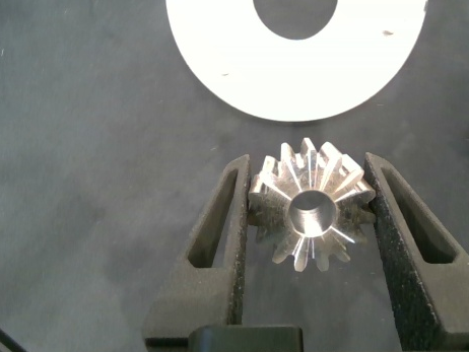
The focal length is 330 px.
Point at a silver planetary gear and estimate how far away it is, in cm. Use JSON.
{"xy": [311, 194], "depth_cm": 11.1}
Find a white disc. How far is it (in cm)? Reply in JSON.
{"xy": [286, 79], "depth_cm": 18.1}
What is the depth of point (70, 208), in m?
0.203
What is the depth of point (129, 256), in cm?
20.7
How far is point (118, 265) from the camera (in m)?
0.208
